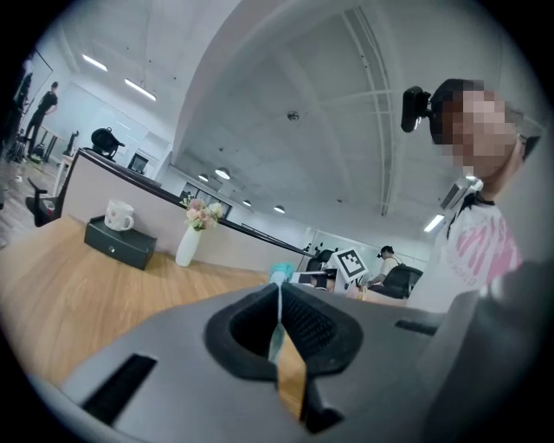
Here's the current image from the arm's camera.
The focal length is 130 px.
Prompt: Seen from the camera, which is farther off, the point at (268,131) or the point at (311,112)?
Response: point at (268,131)

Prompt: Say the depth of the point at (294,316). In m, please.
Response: 0.08

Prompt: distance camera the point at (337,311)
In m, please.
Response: 0.06

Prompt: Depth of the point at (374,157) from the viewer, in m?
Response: 2.26

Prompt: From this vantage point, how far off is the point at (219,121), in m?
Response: 2.81

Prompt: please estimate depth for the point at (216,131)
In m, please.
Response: 3.19

